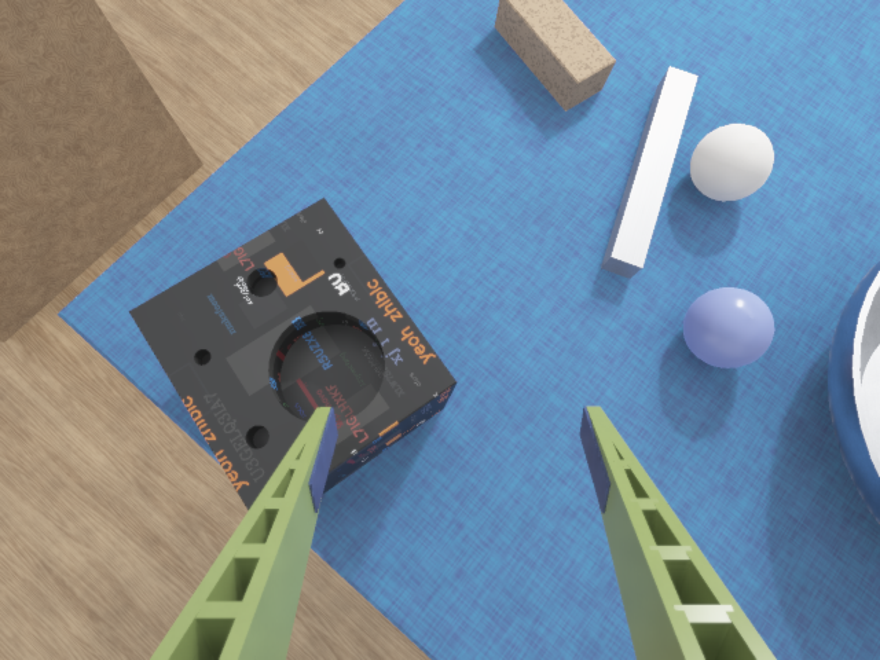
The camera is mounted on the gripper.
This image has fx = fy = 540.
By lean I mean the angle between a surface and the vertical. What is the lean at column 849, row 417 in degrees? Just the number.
6
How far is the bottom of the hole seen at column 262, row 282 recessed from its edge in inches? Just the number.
0.4
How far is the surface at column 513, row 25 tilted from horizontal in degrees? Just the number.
90
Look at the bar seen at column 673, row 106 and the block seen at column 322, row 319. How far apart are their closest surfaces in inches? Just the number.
4.5
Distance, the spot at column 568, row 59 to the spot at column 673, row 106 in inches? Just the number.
2.6
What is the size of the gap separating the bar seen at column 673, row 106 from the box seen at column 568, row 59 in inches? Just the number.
1.2
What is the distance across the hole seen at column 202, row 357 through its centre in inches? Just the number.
0.2
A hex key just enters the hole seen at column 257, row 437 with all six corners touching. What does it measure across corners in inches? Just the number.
0.3
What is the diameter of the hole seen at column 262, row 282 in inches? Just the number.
0.4
